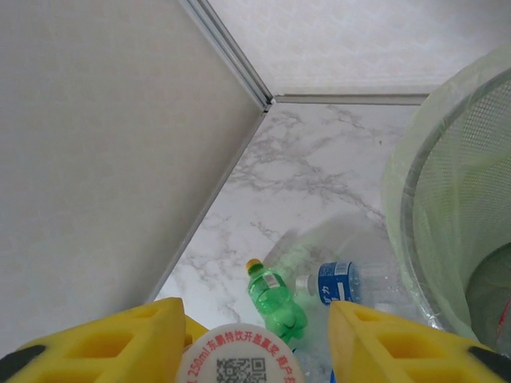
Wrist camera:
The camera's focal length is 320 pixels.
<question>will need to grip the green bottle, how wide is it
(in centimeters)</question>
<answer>5.7 centimeters</answer>
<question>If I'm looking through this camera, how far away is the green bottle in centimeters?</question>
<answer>46.3 centimeters</answer>
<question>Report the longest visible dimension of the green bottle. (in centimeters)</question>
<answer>15.7 centimeters</answer>
